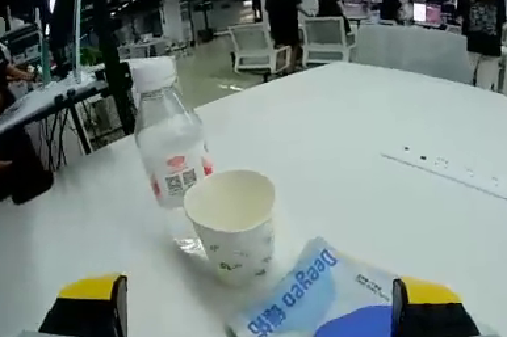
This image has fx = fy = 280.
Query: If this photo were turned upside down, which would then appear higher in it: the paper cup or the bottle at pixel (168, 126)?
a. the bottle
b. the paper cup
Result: b
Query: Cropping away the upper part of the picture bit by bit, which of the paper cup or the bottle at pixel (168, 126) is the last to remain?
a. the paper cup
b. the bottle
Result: a
